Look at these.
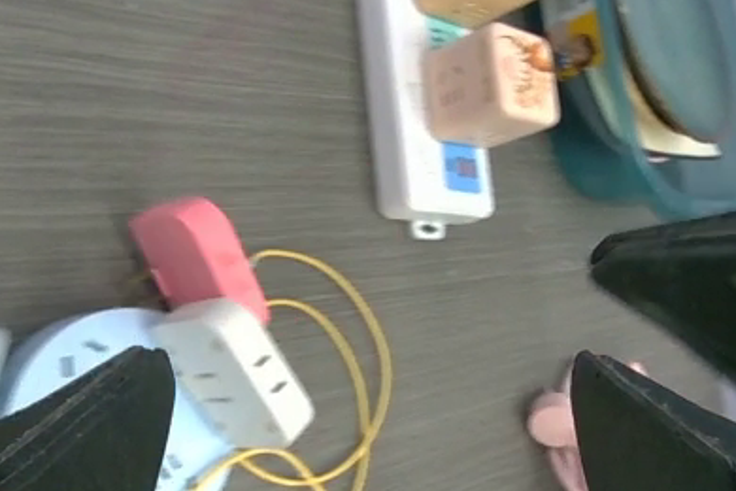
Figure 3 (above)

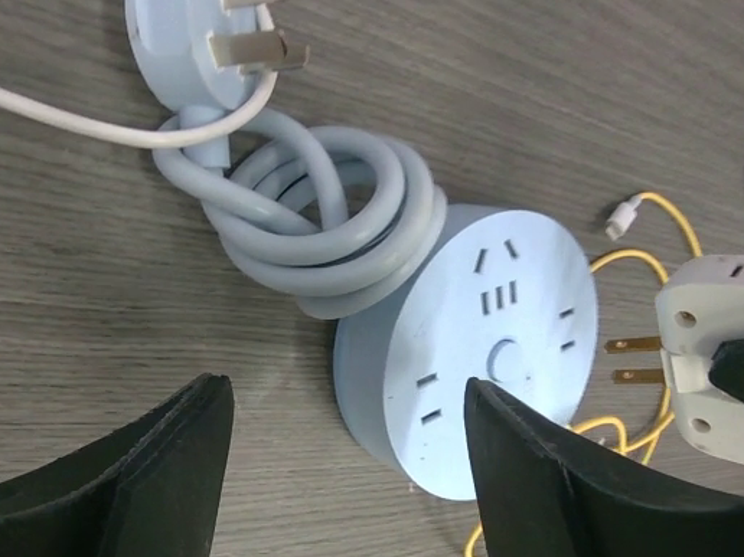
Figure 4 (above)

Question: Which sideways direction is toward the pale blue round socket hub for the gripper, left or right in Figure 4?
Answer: Right.

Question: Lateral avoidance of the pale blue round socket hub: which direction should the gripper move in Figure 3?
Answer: Right.

